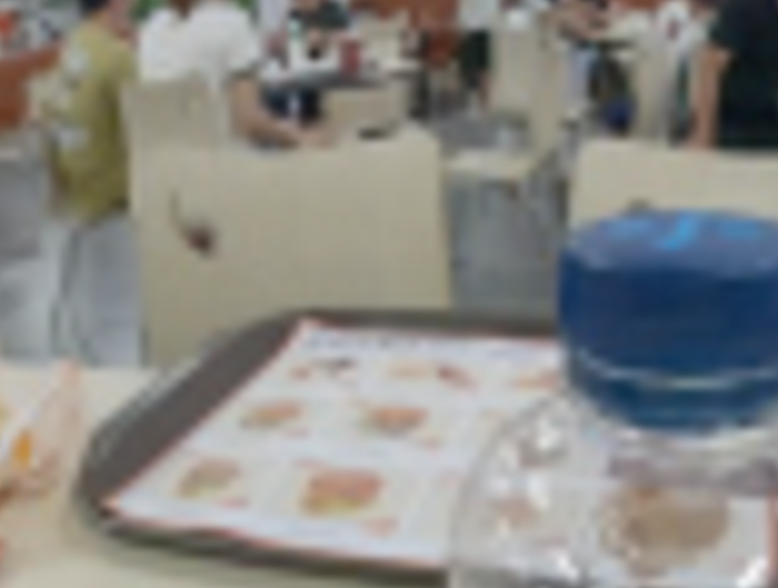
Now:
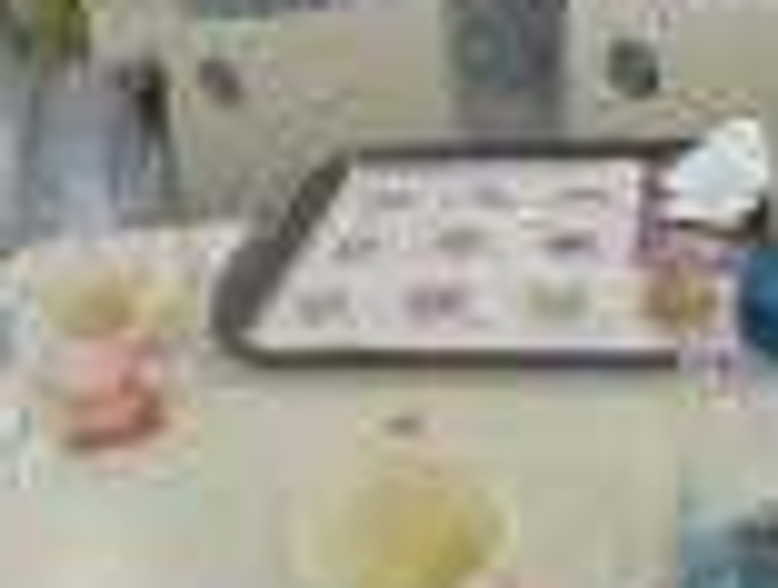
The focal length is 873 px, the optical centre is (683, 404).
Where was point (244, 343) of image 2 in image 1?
[106, 509]
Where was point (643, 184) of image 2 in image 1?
hidden
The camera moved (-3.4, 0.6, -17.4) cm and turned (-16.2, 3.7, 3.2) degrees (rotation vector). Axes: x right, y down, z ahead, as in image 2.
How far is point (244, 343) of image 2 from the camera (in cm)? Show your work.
In image 1: (106, 509)
Lens distortion: too large to triangulate
Estimated depth ≈ 54.4 cm
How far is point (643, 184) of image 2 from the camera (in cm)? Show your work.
In image 1: hidden, so can't triangulate
Estimated depth ≈ 71.5 cm
